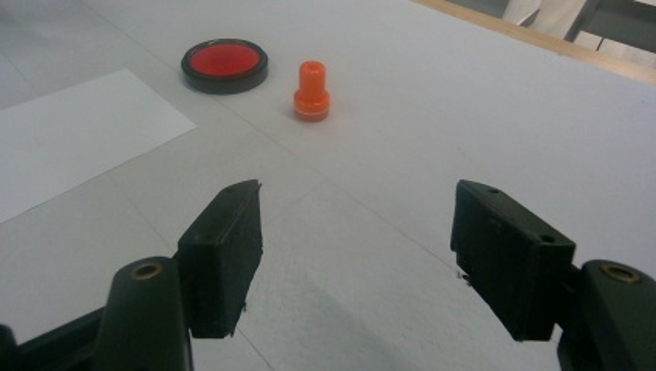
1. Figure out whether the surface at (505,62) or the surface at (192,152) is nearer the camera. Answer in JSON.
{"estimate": "surface at (192,152)"}
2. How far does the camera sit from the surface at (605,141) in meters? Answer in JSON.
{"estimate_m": 0.249}
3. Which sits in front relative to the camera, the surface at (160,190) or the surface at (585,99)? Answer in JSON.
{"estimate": "surface at (160,190)"}
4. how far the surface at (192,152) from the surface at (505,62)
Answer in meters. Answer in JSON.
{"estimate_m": 0.296}
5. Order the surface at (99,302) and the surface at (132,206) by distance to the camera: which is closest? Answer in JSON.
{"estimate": "surface at (99,302)"}
